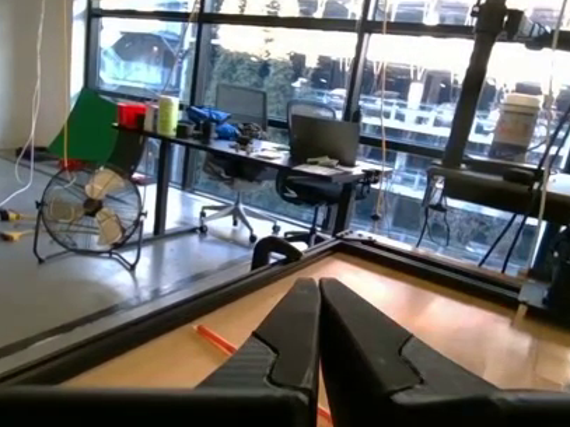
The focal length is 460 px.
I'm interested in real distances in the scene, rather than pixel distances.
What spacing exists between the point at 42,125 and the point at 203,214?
2.245m

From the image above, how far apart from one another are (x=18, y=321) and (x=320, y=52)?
283.4cm

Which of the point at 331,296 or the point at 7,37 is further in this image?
the point at 7,37

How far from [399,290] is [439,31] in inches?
117.37

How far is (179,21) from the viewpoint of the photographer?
4186 mm

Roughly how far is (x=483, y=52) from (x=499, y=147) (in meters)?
0.447

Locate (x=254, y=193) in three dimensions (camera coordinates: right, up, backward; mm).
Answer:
(-261, 160, -3758)

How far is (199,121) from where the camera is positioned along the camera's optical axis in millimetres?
2697

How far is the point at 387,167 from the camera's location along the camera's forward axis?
11.224ft

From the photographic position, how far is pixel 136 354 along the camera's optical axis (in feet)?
1.426

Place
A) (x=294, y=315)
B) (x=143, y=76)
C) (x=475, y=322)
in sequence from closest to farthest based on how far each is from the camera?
1. (x=294, y=315)
2. (x=475, y=322)
3. (x=143, y=76)

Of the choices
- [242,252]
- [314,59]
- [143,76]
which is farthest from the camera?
[143,76]

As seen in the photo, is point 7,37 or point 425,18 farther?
point 7,37

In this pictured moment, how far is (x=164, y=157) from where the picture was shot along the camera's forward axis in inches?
113.51

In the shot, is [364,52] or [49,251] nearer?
[49,251]

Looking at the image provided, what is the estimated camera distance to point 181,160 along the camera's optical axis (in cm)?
408.6

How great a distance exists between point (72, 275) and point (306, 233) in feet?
5.145

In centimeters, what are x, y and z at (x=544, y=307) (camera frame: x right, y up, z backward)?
(38.7, -14.1, -69.1)

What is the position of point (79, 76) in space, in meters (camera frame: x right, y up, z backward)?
(-2.188, 1.455, -4.726)

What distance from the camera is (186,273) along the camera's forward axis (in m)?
2.660

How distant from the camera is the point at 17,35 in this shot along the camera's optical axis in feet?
13.666

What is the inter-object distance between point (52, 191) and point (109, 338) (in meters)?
2.533

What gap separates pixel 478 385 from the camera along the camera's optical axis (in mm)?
60
